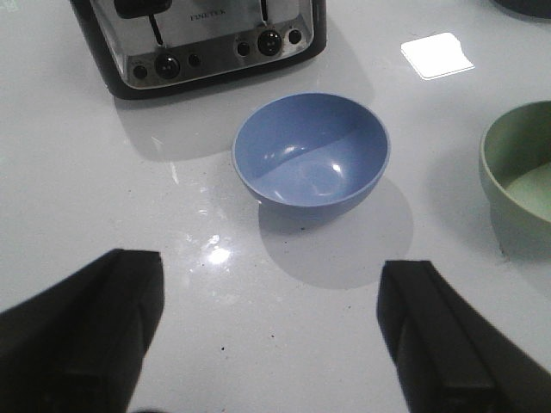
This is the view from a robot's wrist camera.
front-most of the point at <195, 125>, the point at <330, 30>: the point at <195, 125>
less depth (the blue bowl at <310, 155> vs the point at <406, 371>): the point at <406, 371>
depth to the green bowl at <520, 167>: 37.8 cm
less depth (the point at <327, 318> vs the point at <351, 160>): the point at <327, 318>
